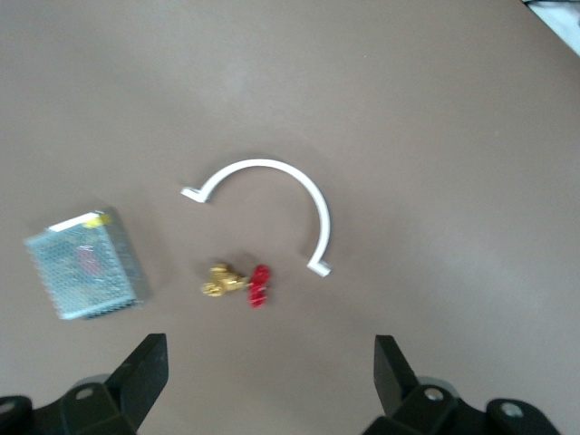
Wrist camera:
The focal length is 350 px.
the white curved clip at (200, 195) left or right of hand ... left
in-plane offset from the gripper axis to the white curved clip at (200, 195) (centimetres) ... 10.0 to the left, 7.1 up
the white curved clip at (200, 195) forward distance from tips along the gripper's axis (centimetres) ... 26.1
